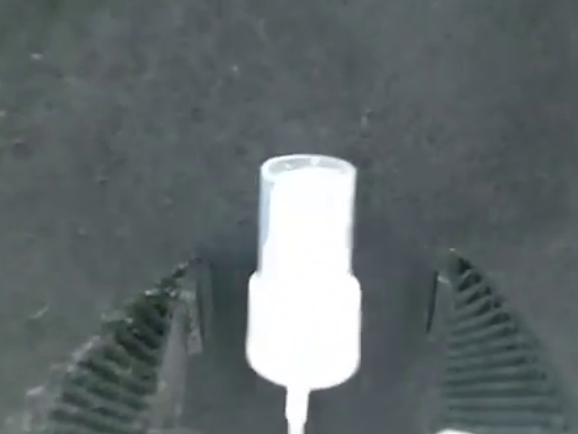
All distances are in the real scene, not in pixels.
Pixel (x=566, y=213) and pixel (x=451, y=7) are 6 cm apart.
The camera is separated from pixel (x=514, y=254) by 15 cm.
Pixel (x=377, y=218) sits 13 cm from the camera.
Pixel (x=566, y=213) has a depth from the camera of 14 cm.
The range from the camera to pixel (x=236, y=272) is 13 cm.
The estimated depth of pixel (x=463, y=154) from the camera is 13 cm.
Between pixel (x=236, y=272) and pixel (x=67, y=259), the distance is 4 cm.
